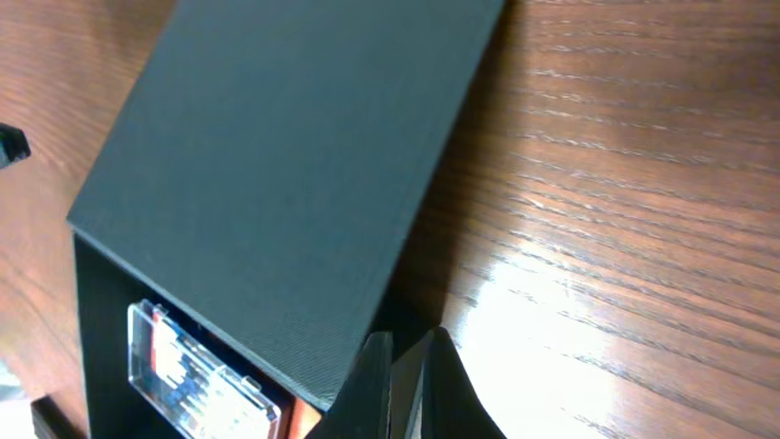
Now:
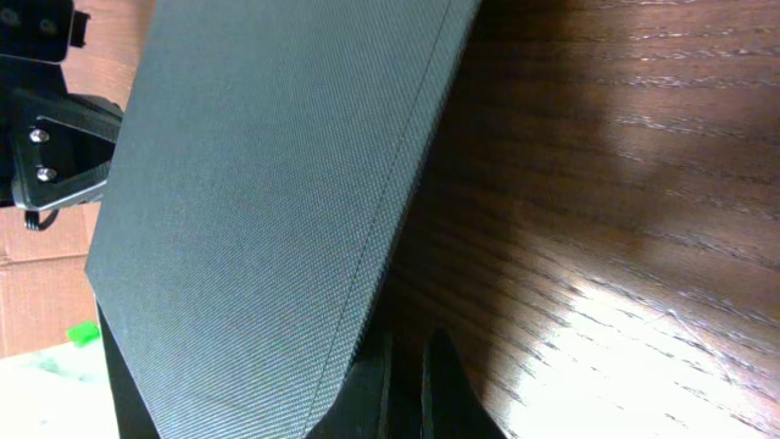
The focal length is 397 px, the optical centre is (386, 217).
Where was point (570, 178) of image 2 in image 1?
[507, 112]
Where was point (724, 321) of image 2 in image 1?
[593, 188]
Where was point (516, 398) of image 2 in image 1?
[471, 272]
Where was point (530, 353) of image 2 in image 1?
[481, 236]
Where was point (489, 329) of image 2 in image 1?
[451, 226]
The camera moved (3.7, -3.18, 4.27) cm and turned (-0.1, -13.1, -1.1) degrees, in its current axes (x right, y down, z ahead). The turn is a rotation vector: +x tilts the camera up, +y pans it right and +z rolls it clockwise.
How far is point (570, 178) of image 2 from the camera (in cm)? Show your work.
In image 1: (507, 112)
Lens distortion: small
Without the rotation = (507, 112) rotated by (0.1, 13.1, 1.1) degrees = (618, 104)
Disparity in y = 104 - 178 = -74 px
Pixels from centre = 104 - 217 = -113 px
Depth = (focal length × move down - pixels from centre × move ahead) / disparity = (397 × (-3.18) - (-113) × 4.27) / (-74) = (-1262.46 - (-482.51)) / (-74) = -779.95 / (-74) = 10.5 cm
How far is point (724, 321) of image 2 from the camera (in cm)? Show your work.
In image 1: (593, 188)
Lens distortion: small
Without the rotation = (593, 188) rotated by (0.1, 13.1, 1.1) degrees = (727, 188)
Disparity in y = 188 - 321 = -133 px
Pixels from centre = 188 - 217 = -29 px
Depth = (focal length × move down - pixels from centre × move ahead) / disparity = (397 × (-3.18) - (-29) × 4.27) / (-133) = (-1262.46 - (-123.83)) / (-133) = -1138.63 / (-133) = 8.6 cm
